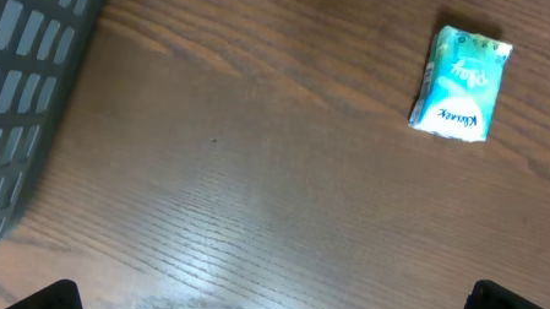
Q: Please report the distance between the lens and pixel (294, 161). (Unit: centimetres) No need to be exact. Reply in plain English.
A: The camera sees pixel (294, 161) at a depth of 33 centimetres.
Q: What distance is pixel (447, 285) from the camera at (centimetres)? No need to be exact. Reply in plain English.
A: The distance between the lens and pixel (447, 285) is 33 centimetres.
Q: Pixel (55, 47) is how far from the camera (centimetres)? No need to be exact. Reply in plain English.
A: From the lens, pixel (55, 47) is about 26 centimetres away.
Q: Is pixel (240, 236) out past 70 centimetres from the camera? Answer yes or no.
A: No
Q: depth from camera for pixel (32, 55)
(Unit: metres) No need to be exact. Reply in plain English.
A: From where the picture was taken, pixel (32, 55) is about 0.24 metres away.
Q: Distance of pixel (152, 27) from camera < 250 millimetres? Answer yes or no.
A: No
